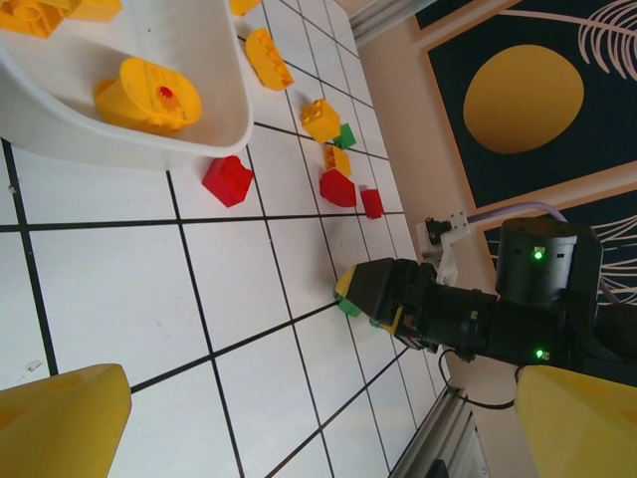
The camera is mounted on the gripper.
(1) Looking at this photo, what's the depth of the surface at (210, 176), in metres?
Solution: 0.313
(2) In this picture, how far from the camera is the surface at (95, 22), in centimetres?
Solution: 26.8
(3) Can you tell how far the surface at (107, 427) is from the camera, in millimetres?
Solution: 86
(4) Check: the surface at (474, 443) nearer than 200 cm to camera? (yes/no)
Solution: Yes
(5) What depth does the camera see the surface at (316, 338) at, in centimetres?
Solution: 38.9
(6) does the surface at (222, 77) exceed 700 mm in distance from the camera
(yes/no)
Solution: No
